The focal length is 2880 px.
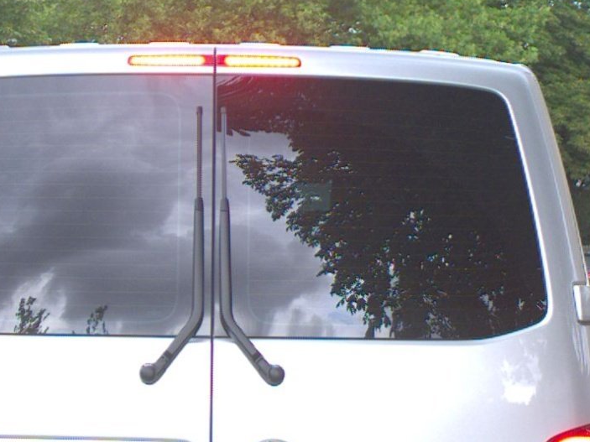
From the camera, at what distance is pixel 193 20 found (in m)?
79.4

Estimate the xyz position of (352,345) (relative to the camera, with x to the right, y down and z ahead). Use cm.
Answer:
(12, 26, 610)

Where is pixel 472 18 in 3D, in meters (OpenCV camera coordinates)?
(4.92, -5.61, 80.41)

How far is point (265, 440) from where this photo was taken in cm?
609

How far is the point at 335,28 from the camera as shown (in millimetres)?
78834

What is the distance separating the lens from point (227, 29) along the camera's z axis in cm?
7879

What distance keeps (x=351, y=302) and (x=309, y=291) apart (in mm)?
110

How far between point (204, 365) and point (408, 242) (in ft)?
1.83

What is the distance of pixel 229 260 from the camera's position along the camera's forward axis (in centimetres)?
617

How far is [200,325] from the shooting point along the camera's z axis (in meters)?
6.17

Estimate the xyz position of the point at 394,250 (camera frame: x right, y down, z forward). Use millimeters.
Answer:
(212, 63, 6114)

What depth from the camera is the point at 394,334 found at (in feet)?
20.0

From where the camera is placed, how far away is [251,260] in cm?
619

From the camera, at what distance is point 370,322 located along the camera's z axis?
238 inches
